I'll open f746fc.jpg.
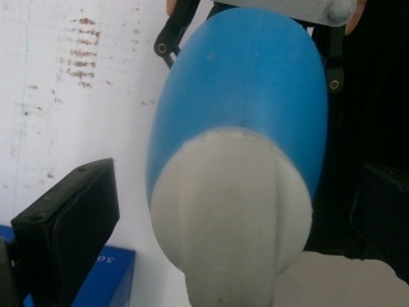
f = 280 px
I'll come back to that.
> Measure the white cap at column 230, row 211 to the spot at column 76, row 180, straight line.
About 4.6 centimeters apart.
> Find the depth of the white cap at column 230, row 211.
It's about 6.5 centimeters away.
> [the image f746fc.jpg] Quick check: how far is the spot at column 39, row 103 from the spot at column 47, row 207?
That's roughly 29.9 centimeters.
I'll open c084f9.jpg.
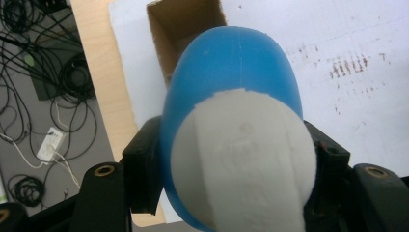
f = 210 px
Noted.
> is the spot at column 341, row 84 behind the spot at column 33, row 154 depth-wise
nope
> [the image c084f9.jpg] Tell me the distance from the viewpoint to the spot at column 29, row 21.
I'd say 111.6 centimeters.
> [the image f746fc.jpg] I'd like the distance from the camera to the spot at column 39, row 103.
The depth is 31.5 centimeters.
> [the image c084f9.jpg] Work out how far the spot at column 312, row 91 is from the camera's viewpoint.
Depth: 41.9 centimeters.
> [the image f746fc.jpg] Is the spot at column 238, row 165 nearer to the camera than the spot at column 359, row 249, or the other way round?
The spot at column 238, row 165 is nearer.
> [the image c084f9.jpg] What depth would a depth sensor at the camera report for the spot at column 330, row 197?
The spot at column 330, row 197 sits about 7.4 centimeters away.
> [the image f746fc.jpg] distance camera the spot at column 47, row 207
Maybe 6.6 centimeters.
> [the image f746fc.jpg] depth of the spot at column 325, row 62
Approximately 14.8 centimeters.
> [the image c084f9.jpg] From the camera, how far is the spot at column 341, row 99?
I'd estimate 41.4 centimeters.
